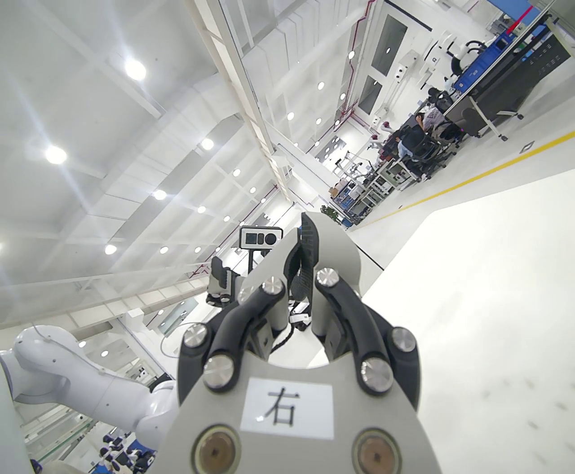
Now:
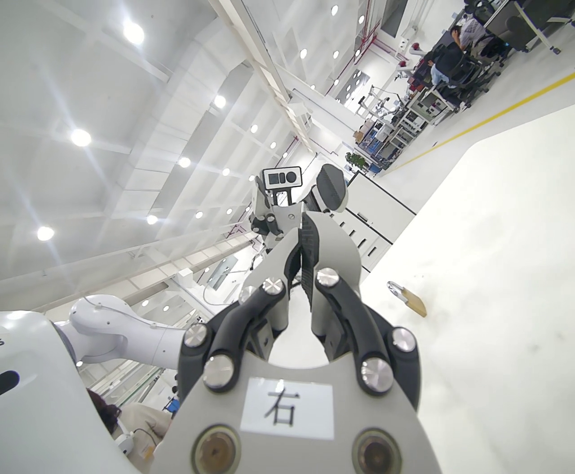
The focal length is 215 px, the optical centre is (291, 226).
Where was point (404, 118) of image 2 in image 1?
[374, 182]
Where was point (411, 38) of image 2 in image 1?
[382, 117]
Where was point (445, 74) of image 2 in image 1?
[410, 149]
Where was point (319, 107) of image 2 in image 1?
[300, 162]
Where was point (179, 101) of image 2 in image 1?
[168, 137]
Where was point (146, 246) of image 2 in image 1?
[96, 278]
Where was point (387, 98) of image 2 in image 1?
[360, 163]
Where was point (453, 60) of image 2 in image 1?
[416, 139]
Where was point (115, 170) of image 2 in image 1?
[85, 192]
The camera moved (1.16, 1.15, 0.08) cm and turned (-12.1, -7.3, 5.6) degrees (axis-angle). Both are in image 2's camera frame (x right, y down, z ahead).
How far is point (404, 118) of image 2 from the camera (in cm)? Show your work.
Match in image 1: (374, 182)
Lens distortion: small
Corrected for the turn = (374, 182) rotated by (12.1, 7.3, -5.6) degrees = (407, 116)
Disparity in x = 407 - 404 = 3 px, too small to triangulate
Depth ~ 547.8 cm
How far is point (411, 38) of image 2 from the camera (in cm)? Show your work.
Match in image 1: (382, 117)
Lens distortion: too large to triangulate
Depth ~ 541.6 cm
